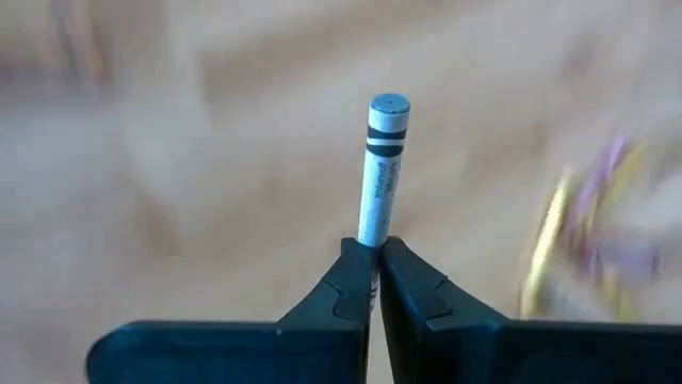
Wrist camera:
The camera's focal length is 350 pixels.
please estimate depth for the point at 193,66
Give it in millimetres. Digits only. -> 155
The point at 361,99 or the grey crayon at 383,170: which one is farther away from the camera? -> point at 361,99
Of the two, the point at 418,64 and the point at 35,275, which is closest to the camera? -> point at 35,275
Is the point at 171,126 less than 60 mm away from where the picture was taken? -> no
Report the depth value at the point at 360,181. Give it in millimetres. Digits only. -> 182
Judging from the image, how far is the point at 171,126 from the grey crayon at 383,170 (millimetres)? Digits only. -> 114
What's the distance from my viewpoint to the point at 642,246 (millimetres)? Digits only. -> 261
